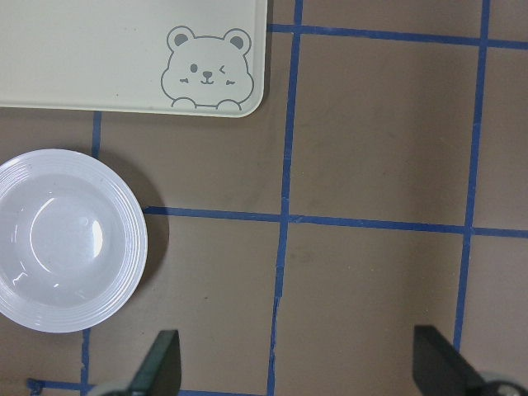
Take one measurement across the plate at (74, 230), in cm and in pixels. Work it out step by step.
Physical size ~ 21.9 cm
Edge pixels: (73, 152), (73, 331)
Size in the image = 331 - 152 = 179 px
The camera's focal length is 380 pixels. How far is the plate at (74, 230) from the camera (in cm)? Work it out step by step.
Distance = focal length * physical size / size in the image = 380 * 21.9 / 179 = 46.5 cm
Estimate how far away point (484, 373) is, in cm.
50.3
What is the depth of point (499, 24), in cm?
48.1
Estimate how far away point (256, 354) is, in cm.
50.2
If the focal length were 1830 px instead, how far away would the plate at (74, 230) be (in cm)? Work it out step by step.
Distance = focal length * physical size / size in the image = 1830 * 21.9 / 179 = 223.9 cm
